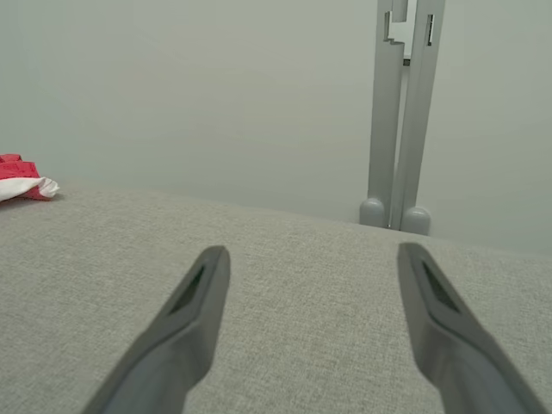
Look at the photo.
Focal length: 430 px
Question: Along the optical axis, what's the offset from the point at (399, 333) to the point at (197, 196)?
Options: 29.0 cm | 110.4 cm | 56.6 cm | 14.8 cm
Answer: 56.6 cm

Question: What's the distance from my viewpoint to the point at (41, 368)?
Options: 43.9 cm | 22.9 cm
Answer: 22.9 cm

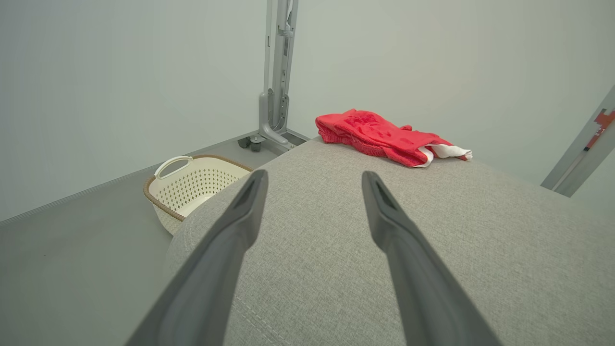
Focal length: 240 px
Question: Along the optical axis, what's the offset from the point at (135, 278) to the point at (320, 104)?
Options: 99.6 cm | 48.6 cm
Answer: 48.6 cm

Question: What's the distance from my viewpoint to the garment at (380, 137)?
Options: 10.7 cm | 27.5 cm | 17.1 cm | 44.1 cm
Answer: 44.1 cm

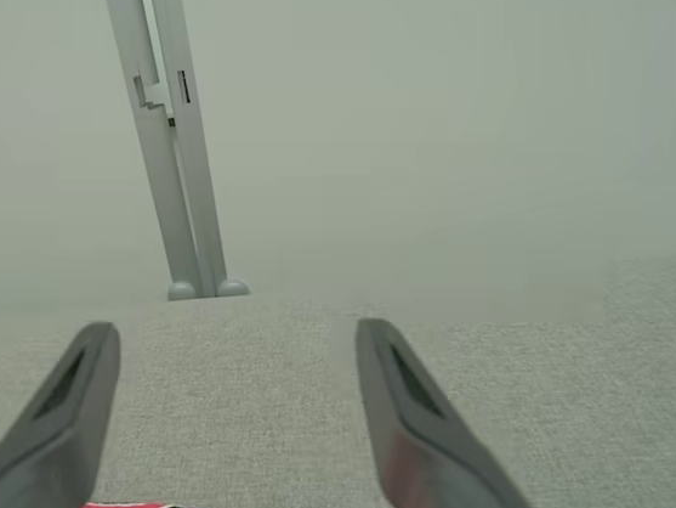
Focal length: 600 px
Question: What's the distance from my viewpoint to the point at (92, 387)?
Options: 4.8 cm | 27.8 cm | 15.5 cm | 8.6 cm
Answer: 8.6 cm

